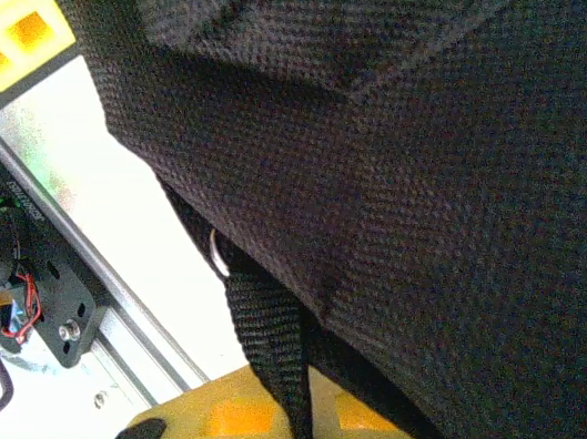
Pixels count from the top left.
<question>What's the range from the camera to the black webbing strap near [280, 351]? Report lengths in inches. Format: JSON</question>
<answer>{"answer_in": 2.7}</answer>
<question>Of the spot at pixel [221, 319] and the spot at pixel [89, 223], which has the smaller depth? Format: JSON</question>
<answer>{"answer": "spot at pixel [221, 319]"}</answer>
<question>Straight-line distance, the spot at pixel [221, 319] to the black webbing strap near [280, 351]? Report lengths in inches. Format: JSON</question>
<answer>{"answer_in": 6.4}</answer>
